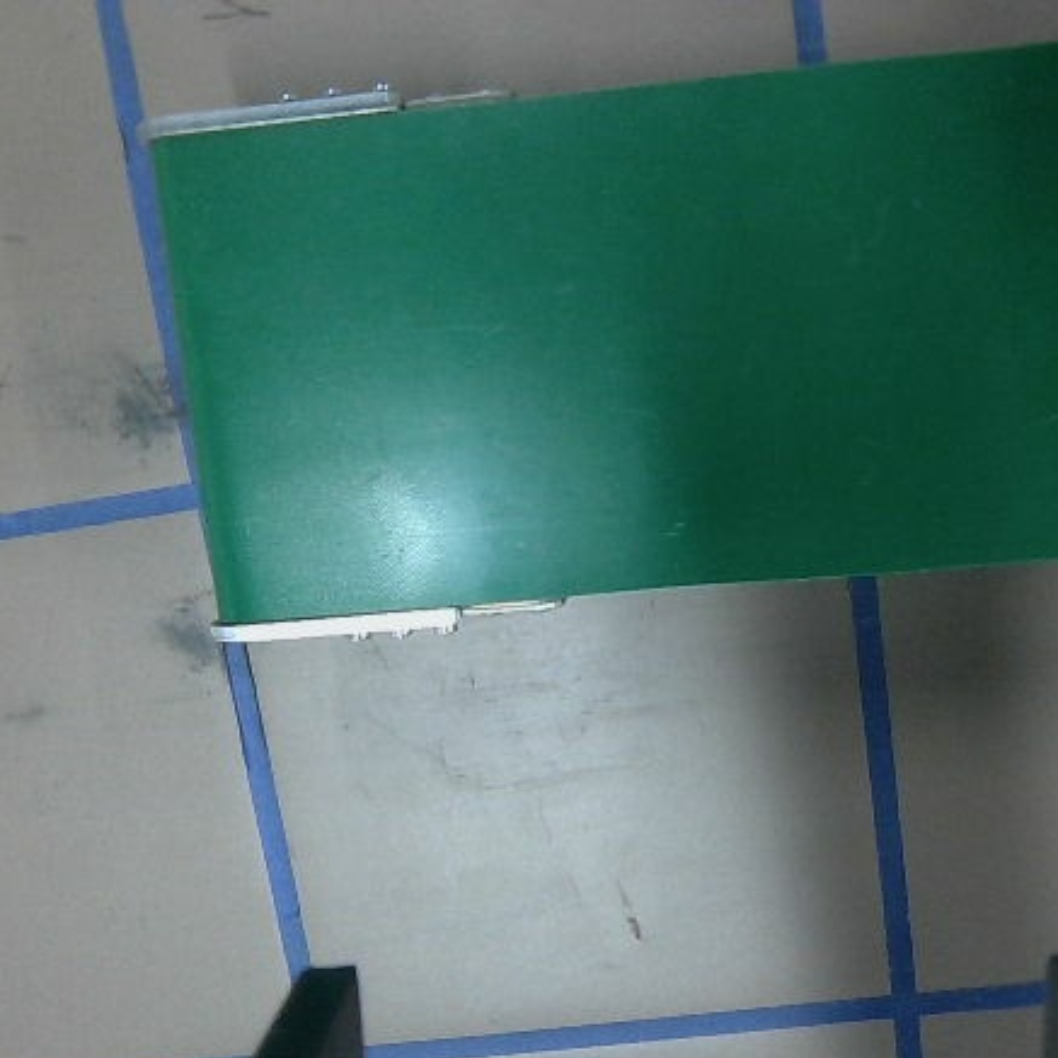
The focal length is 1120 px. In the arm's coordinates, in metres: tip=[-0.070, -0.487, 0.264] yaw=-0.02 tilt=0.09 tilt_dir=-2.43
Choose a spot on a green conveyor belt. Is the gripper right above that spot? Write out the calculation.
Green conveyor belt: at (1022, 303)
Where the gripper would land: (689, 618)
Error right in the picture: about 0.100 m
Error up in the picture: about 0.110 m
Picture right, in the arm's axes = (cos(yaw), sin(yaw)) = (cos(-0.02), sin(-0.02)) = (1.000, -0.020)
Picture up, in the arm's axes = (-sin(yaw), cos(yaw)) = (0.020, 1.000)
Move = error right * picture right + error up * picture up = 0.100 * (1.000, -0.020) + 0.110 * (0.020, 1.000) = (0.102, 0.108) m
New position = tip + move = (-0.070, -0.487) + (0.102, 0.108) = (0.032, -0.379) m
Length of the move = sqrt(0.102^2 + 0.108^2) = 0.149 m
Lined up (within 0.02 m)? 0.149 >= 0.02, so no
